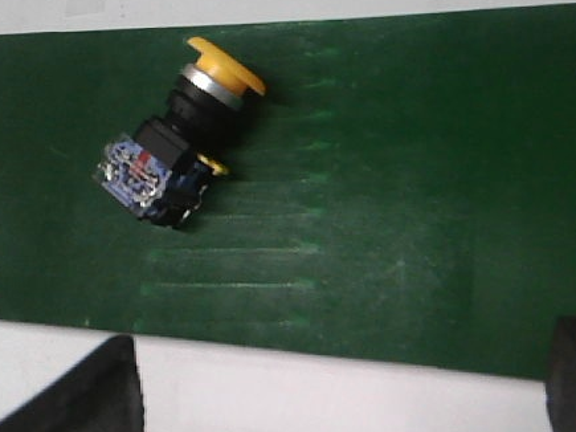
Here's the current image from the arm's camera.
How far is the spot at pixel 274,411 from the spot at pixel 474,388 in inches? 4.0 inches
Which one is deeper in the image, the spot at pixel 433,56 or the spot at pixel 274,411? the spot at pixel 274,411
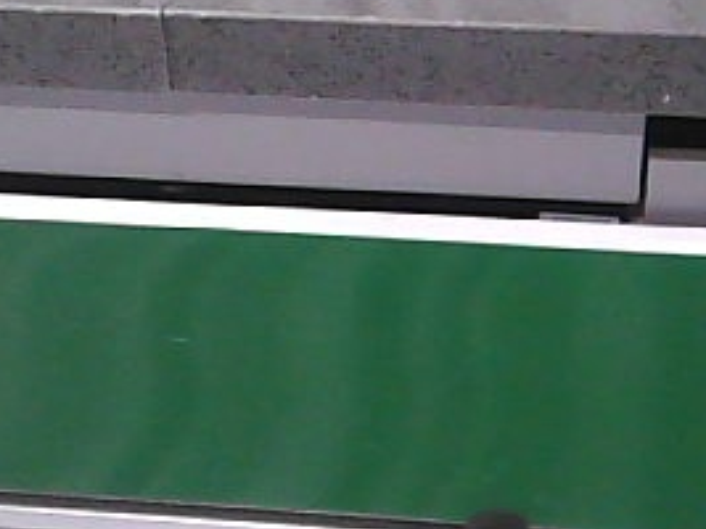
How far is the spot at pixel 585,234 from the spot at pixel 252,1 in inches? 7.6 inches
Which one is deeper in the image, the spot at pixel 464,450 or the spot at pixel 353,25? the spot at pixel 353,25
